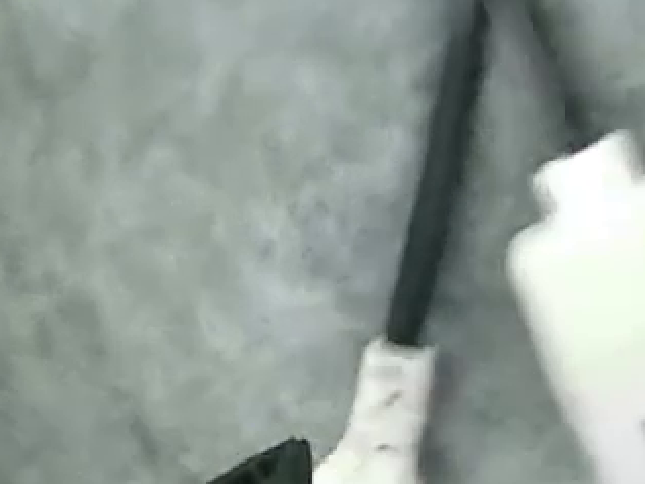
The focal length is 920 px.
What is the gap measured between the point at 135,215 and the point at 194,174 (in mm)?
11

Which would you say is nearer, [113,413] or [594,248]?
[594,248]

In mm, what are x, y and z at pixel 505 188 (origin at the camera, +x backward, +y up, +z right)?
(-126, 7, 25)

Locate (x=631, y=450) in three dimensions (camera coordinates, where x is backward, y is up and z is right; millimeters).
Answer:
(-109, -25, 38)

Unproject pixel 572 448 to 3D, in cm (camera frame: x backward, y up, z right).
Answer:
(-13.3, -3.1, 3.7)

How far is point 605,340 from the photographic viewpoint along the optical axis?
0.353ft

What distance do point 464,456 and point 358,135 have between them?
0.050m

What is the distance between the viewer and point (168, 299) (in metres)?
0.136

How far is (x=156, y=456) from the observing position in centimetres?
14.2

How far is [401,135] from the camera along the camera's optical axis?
0.414ft

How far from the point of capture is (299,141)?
0.128 meters

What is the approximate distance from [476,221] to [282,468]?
4.3 centimetres

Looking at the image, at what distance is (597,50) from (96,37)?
2.61 inches

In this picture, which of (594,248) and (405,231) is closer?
(594,248)

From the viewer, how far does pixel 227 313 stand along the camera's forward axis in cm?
13.5

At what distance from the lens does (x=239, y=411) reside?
0.138 meters

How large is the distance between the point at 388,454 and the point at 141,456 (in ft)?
0.126

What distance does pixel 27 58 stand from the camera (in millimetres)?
131

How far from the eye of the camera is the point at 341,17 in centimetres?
12.4

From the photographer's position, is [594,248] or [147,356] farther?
[147,356]

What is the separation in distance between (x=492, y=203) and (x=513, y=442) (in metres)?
0.036
